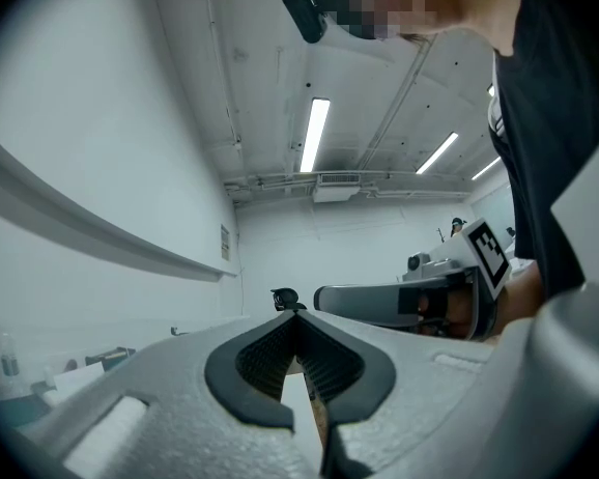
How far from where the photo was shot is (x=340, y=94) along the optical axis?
1.725m

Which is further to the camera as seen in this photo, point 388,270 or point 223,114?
point 388,270

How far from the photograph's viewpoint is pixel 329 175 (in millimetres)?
2975

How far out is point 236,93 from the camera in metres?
1.418

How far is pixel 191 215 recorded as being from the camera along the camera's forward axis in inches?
56.47

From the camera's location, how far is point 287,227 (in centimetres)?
342.5

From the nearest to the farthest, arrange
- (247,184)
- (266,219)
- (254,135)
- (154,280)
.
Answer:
(154,280) < (254,135) < (247,184) < (266,219)

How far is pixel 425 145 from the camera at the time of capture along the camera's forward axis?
116.27 inches

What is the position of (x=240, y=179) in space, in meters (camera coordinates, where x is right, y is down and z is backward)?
(-1.080, -1.096, -2.660)

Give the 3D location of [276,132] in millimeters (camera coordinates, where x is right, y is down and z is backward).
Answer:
(-365, -1692, -2144)

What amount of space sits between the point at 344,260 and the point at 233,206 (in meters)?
2.738

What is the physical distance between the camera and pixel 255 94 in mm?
1500

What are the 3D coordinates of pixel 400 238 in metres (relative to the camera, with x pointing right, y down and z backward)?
(2.578, 0.005, -3.599)

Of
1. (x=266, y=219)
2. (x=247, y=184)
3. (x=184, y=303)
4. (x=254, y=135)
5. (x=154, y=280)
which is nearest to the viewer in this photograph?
(x=154, y=280)

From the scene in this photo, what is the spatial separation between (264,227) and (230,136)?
1957mm

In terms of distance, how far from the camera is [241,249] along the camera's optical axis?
3.190 meters

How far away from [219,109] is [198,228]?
1.476 meters

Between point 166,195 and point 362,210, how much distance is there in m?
3.819

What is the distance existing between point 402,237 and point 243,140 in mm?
4148

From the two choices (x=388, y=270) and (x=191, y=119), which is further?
(x=388, y=270)

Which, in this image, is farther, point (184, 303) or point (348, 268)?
point (348, 268)

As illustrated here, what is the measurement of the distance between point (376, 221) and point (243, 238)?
321.9 centimetres

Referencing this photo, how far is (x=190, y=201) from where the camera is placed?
1422 millimetres
